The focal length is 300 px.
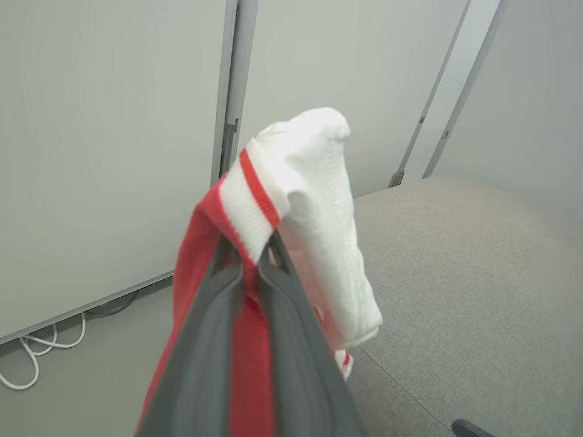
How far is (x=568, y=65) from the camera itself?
3.456ft

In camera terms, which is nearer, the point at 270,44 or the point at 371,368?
the point at 371,368

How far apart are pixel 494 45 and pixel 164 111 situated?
4.242ft

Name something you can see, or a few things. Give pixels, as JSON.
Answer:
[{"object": "white cable", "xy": [34, 351]}]

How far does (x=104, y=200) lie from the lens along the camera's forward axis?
57.6 centimetres

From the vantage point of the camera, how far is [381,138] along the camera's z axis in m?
1.263

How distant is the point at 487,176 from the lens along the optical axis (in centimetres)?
131.9

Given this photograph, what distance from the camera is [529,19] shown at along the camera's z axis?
1.091 m

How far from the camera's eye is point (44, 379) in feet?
1.885

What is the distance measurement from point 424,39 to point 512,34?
0.342 m

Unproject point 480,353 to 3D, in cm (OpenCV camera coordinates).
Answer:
(26.0, 18.7, 43.5)

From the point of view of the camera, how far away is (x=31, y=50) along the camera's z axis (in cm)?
38.1

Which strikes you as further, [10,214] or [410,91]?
[410,91]

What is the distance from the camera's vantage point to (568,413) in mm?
404

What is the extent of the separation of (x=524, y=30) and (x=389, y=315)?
49.86 inches

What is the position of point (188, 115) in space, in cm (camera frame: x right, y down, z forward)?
(-22.4, -22.7, 62.3)

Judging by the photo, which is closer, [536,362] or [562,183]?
[536,362]

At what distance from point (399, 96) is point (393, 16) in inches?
13.12
